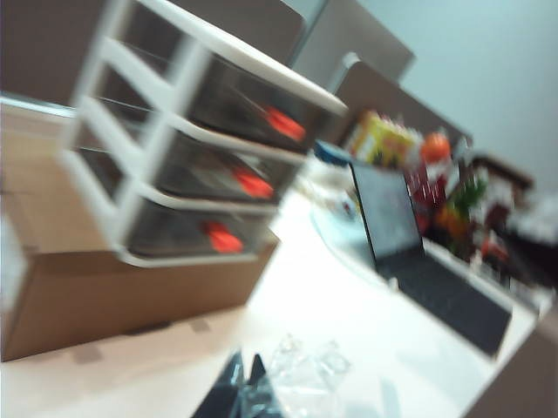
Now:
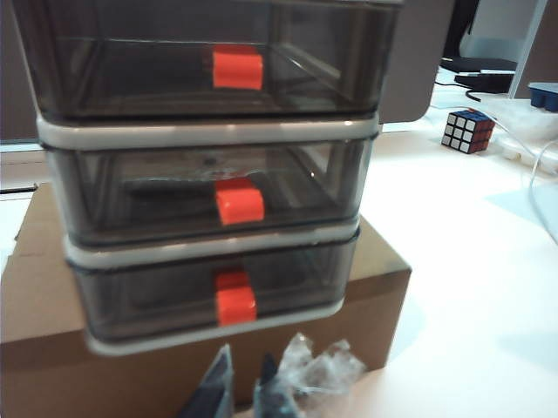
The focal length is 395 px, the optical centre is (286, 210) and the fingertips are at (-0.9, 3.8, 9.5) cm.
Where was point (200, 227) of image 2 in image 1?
[222, 195]
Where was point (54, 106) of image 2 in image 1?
[200, 117]
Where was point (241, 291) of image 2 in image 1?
[226, 235]
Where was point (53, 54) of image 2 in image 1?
[209, 87]
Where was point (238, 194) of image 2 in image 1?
[252, 180]
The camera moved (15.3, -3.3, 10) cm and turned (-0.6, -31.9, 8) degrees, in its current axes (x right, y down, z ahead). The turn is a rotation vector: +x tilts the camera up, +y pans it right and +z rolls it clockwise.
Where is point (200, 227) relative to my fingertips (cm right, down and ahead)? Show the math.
Same point in image 1: (222, 195)
Lens distortion: small
Corrected for the turn = (222, 195) rotated by (0.6, 31.9, -8) degrees = (448, 183)
Disparity in x = 448 - 200 = 248 px
Pixels from centre = 448 - 286 = 162 px
Depth = (focal length × move right - pixels from centre × move ahead) / disparity = (395 × 15.3 - 162 × 10) / 248 = (6043.5 - 1620) / 248 = 4423.5 / 248 = 17.8 cm
Right of the camera = (x - centre x) × depth / focal length = (200 - 286) × 17.8 / 395 = -3.9 cm
Down from the camera = (y - centre y) × depth / focal length = (227 - 210) × 17.8 / 395 = 0.8 cm
From the fingertips = (right, down, depth) - fingertips = (-3.9, 0.8, 17.8) - (-0.9, 3.8, 9.5) = (-3.0, -3.0, 8.3) cm
Would the fingertips close on that exact spot? no
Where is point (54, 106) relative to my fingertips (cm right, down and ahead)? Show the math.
Same point in image 1: (200, 117)
Lens distortion: small
Corrected for the turn = (200, 117) rotated by (0.6, 31.9, -8) degrees = (413, 107)
Disparity in x = 413 - 54 = 359 px
Pixels from centre = 413 - 286 = 127 px
Depth = (focal length × move right - pixels from centre × move ahead) / disparity = (395 × 15.3 - 127 × 10) / 359 = (6043.5 - 1270) / 359 = 4773.5 / 359 = 13.3 cm
Right of the camera = (x - centre x) × depth / focal length = (54 - 286) × 13.3 / 395 = -7.8 cm
Down from the camera = (y - centre y) × depth / focal length = (106 - 210) × 13.3 / 395 = -3.5 cm
From the fingertips = (right, down, depth) - fingertips = (-7.8, -3.5, 13.3) - (-0.9, 3.8, 9.5) = (-6.9, -7.3, 3.8) cm
Would the fingertips close on that exact spot? no
